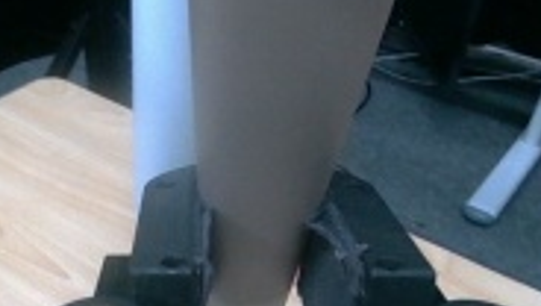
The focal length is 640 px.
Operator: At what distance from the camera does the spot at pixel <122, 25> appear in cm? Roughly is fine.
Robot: 165 centimeters
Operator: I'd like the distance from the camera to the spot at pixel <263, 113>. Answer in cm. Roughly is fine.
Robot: 8 centimeters
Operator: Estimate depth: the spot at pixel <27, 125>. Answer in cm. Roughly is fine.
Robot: 59 centimeters
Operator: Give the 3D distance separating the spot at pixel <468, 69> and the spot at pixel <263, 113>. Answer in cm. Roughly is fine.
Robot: 204 centimeters
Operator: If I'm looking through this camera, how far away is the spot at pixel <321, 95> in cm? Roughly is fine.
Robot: 8 centimeters
